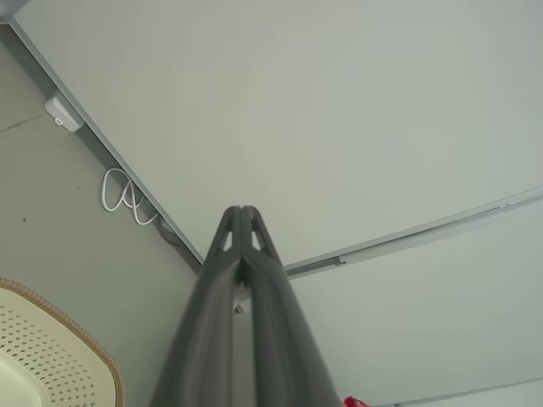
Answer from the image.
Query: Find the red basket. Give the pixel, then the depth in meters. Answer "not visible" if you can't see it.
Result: not visible
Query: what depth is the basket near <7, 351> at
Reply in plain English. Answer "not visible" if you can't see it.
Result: About 0.388 metres from the camera.
